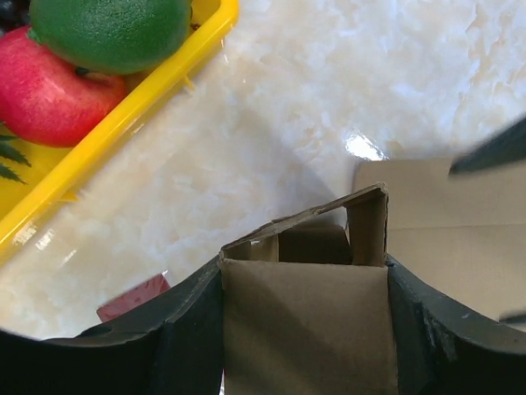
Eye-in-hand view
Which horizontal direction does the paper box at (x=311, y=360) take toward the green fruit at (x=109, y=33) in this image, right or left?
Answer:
left
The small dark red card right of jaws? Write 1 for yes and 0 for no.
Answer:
0
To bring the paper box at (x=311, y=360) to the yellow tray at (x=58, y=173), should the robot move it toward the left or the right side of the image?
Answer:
left
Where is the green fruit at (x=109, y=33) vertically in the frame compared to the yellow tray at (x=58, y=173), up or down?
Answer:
up
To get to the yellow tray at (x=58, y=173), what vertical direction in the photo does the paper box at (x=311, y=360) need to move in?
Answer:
up
